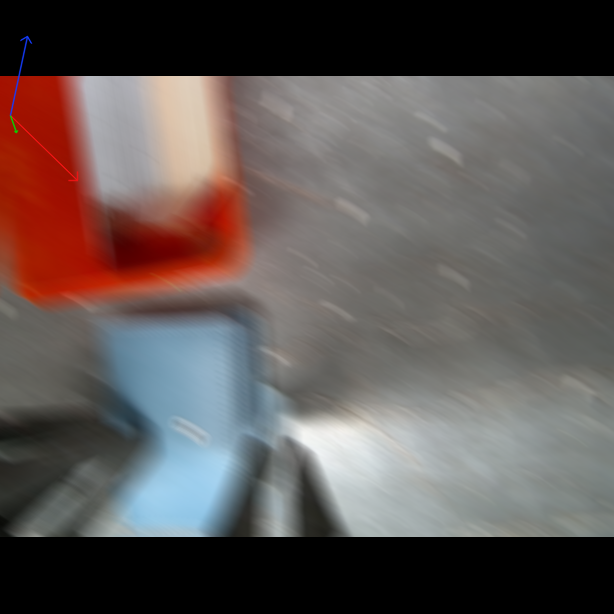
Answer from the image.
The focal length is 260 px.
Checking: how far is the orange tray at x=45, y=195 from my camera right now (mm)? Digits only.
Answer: 104
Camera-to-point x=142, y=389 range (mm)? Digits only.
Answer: 120
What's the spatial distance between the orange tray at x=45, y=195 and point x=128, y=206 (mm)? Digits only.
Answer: 50
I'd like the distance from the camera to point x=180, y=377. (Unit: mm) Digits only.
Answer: 120
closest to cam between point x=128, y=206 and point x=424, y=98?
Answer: point x=128, y=206
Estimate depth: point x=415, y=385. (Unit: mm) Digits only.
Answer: 141
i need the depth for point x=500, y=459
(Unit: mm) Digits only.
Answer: 145
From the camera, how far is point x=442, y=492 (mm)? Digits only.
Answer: 146
